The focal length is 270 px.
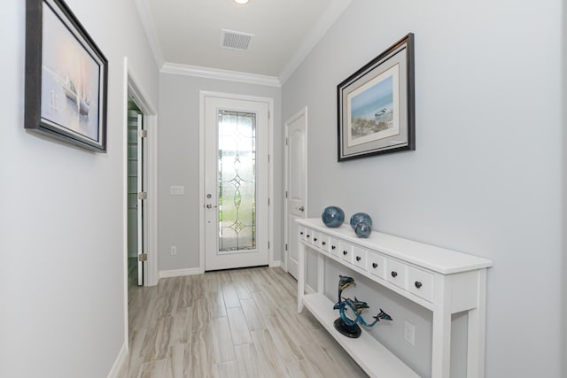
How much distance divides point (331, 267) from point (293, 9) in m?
2.30

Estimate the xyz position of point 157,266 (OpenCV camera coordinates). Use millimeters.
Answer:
(-1538, 950, 3238)

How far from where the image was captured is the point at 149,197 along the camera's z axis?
3102 millimetres

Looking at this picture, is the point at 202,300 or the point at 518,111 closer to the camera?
the point at 518,111

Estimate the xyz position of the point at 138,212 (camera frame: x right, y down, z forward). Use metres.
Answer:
(-1.68, 0.27, 3.08)

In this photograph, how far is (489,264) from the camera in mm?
1078

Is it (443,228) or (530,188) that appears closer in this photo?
(530,188)

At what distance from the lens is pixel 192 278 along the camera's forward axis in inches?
132

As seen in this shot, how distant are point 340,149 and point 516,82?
4.12 ft

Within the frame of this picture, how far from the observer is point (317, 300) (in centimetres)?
233

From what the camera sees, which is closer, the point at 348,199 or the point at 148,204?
the point at 348,199

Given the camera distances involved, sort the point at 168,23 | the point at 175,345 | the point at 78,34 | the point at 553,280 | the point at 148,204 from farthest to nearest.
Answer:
1. the point at 148,204
2. the point at 168,23
3. the point at 175,345
4. the point at 78,34
5. the point at 553,280

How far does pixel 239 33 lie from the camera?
267 centimetres

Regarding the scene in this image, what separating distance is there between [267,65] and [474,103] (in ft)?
9.04

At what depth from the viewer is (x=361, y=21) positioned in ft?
6.43

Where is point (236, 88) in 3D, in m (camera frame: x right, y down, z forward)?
(-0.64, -1.39, 3.66)

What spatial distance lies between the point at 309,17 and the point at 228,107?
1612 mm

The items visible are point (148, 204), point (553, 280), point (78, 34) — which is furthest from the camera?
point (148, 204)

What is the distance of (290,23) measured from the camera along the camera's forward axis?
2.53m

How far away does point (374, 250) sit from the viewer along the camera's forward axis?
1416 millimetres

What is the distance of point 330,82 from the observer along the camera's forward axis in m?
2.42

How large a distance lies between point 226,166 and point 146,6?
6.21 feet

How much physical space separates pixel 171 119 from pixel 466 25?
317 cm
